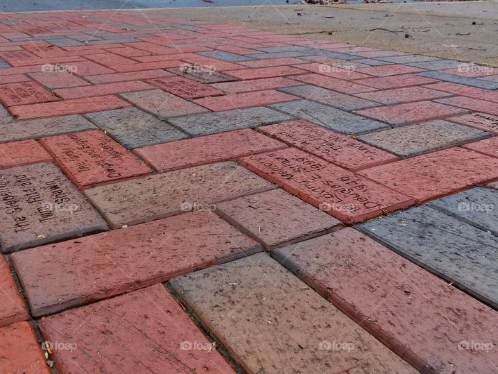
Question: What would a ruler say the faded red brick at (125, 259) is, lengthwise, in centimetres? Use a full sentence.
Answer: Physically, the faded red brick at (125, 259) is about 18.4 cm in length.

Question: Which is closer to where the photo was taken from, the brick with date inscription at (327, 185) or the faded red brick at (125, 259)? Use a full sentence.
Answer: Depth-wise, of the brick with date inscription at (327, 185) and the faded red brick at (125, 259), the nearer is the faded red brick.

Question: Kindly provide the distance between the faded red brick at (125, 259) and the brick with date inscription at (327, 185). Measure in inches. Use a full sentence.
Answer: Between the faded red brick at (125, 259) and the brick with date inscription at (327, 185), the distance is 9.0 in.

